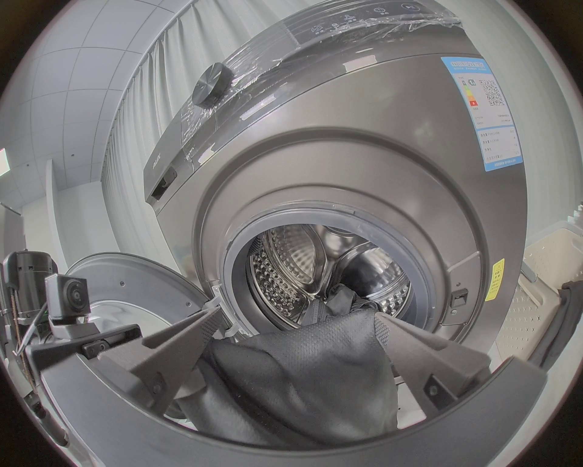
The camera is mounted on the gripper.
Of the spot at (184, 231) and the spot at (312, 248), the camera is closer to the spot at (184, 231).
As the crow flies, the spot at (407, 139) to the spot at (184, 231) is 33 centimeters.
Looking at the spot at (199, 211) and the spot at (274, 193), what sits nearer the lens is the spot at (274, 193).
